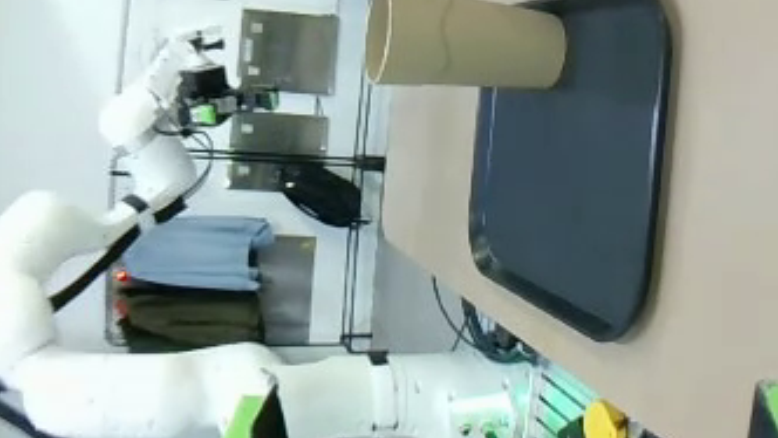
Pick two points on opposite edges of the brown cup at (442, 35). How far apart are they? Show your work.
Actual span ~ 16.9 cm
Edge pixels: (366, 33), (565, 39)
Span in the image = sqrt((565 - 366)**2 + (39 - 33)**2) = 199 px
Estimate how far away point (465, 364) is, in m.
1.113
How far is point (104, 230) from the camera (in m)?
1.179
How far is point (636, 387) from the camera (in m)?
0.580
